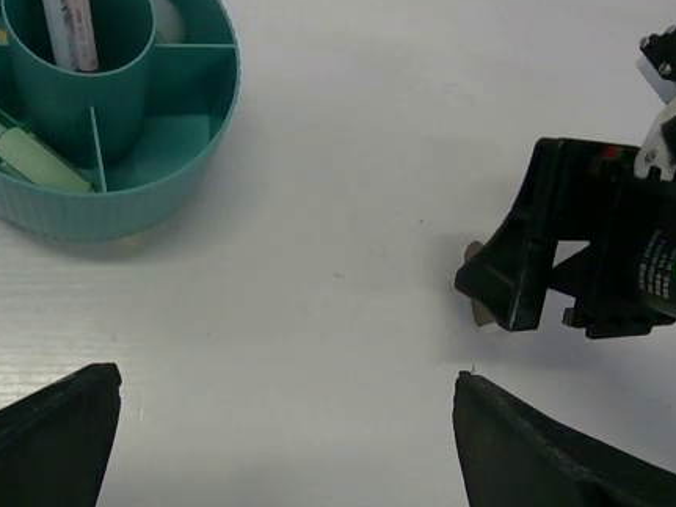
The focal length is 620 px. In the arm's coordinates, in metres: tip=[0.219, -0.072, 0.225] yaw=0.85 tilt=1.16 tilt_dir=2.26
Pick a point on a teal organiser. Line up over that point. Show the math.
Teal organiser: at (72, 209)
Going straight down, the gripper lands at: (167, 431)
Offset right in the image ≈ -0.059 m
Offset up in the image ≈ 0.099 m
Image right, in the arm's axes = (cos(yaw), sin(yaw)) = (cos(0.85), sin(0.85)) = (0.660, 0.751)
Image up, in the arm's axes = (-sin(yaw), cos(yaw)) = (-0.751, 0.660)
Move = offset right × image right + offset up × image up = -0.059 × (0.660, 0.751) + 0.099 × (-0.751, 0.660) = (-0.113, 0.021) m
Target = tip + move = (0.219, -0.072) + (-0.113, 0.021) = (0.106, -0.051) m
Length of the move = √((-0.113)² + 0.021²) = 0.115 m
Lined up before moving (within 0.02 m)? 0.115 ≥ 0.02, so no
